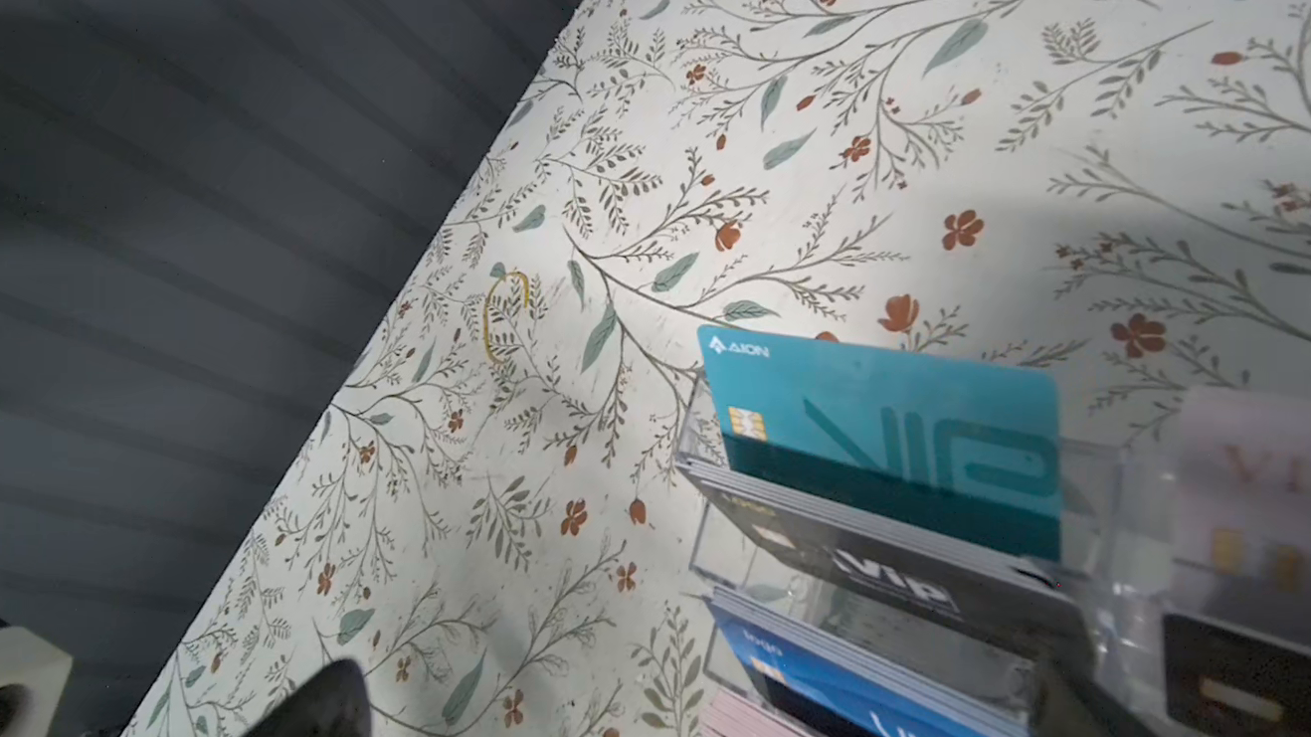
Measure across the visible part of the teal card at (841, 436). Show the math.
Physical span ≈ 8.1 cm
Edge pixels: (719, 419), (1059, 467)
Apparent span = √((1059 - 719)² + (467 - 419)²) = 343 px
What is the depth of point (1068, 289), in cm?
23.4
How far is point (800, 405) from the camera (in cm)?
16.0
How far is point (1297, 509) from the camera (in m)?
0.104
